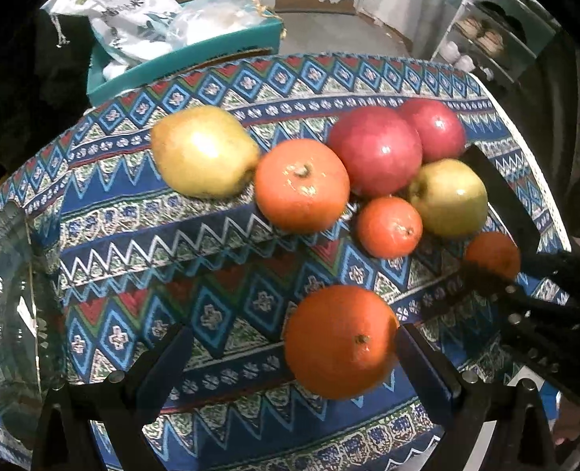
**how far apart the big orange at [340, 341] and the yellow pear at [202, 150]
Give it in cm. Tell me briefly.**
Straight line: 13.0 cm.

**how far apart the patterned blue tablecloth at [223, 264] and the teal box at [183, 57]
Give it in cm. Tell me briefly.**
Straight line: 35.2 cm.

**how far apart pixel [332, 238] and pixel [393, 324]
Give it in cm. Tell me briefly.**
Straight line: 8.5 cm.

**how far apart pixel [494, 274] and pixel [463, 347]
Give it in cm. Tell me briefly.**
Straight line: 7.3 cm.

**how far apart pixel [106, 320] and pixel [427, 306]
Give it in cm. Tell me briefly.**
Straight line: 23.7 cm.

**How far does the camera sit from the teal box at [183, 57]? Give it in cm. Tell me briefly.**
Roughly 28.4 cm from the viewpoint.

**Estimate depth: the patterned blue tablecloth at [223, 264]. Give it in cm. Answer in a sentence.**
The patterned blue tablecloth at [223, 264] sits about 16.2 cm away.

